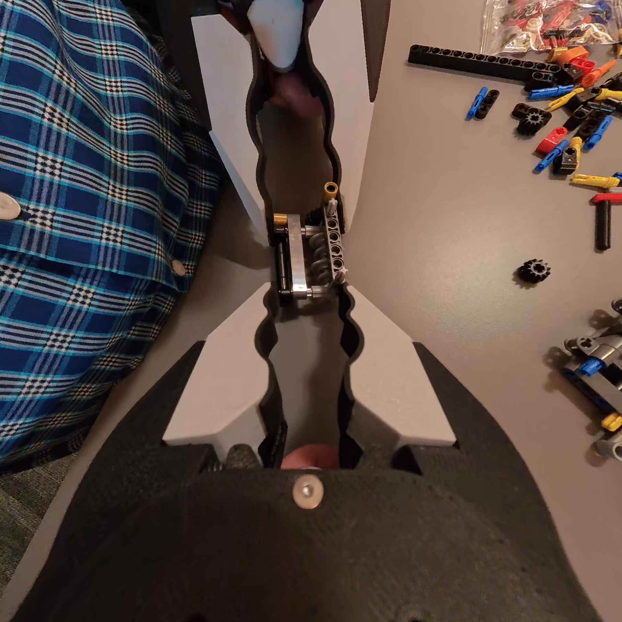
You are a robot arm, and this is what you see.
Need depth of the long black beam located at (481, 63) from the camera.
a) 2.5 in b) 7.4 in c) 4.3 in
b) 7.4 in
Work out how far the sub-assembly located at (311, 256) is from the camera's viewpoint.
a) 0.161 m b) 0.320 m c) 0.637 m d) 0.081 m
a) 0.161 m
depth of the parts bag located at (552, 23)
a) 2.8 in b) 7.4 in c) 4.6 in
b) 7.4 in
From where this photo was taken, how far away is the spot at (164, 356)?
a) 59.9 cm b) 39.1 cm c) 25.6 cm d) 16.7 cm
d) 16.7 cm
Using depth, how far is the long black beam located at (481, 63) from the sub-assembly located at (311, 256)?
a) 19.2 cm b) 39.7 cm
a) 19.2 cm
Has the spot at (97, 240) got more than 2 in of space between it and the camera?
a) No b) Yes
b) Yes
